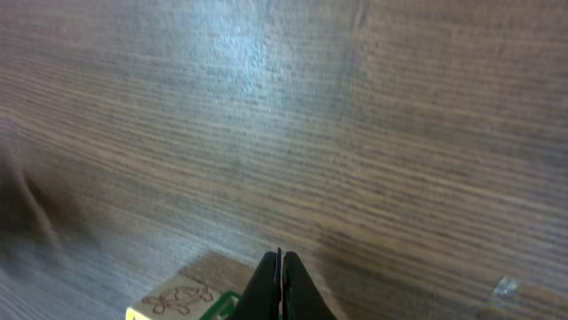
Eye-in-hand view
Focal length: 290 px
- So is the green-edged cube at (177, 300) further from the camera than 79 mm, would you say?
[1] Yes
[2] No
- 1
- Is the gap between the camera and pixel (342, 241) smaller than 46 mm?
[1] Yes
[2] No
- 2
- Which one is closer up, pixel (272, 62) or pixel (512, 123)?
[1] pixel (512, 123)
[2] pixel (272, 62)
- 1
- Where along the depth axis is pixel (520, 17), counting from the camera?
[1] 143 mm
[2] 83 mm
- 2
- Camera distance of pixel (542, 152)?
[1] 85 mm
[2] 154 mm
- 1
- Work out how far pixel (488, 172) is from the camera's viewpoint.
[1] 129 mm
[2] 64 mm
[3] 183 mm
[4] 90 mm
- 4
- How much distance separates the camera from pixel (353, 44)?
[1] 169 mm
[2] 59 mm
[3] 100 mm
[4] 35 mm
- 3
